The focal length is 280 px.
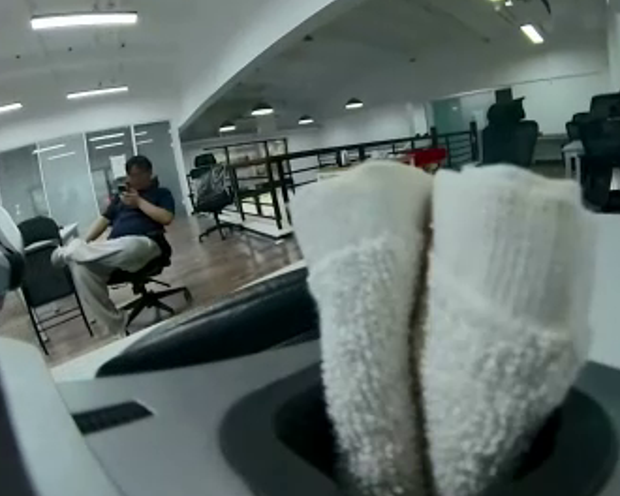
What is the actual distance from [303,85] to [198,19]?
7.358 ft

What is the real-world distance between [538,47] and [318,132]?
458.5 cm

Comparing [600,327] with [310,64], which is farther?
[310,64]

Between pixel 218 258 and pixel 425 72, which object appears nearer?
pixel 218 258

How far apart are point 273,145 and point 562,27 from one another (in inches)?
238.81

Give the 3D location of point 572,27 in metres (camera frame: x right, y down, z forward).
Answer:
(4.067, -3.699, 2.386)

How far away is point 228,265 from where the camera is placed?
3228mm

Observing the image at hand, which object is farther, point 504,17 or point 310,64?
point 310,64

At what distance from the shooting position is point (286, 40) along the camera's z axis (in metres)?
2.452

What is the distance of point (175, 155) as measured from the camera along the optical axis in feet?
21.687

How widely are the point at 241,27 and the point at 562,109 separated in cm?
523.8

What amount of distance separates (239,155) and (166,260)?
14.033 ft

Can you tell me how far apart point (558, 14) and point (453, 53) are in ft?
7.038

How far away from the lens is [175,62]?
17.989 feet

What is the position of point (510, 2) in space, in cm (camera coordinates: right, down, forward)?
(230.5, -318.5, 214.2)

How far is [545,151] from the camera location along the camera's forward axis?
357.8 cm

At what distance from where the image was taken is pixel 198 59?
4542 mm

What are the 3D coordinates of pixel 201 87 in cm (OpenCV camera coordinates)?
(-202.0, -259.2, 460.9)

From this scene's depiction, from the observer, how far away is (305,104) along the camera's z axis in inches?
211.10

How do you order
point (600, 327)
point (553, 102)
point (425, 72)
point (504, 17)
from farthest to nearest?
point (425, 72)
point (553, 102)
point (504, 17)
point (600, 327)

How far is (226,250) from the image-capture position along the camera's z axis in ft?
12.458

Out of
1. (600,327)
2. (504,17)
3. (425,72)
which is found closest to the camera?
(600,327)

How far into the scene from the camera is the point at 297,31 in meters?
2.260
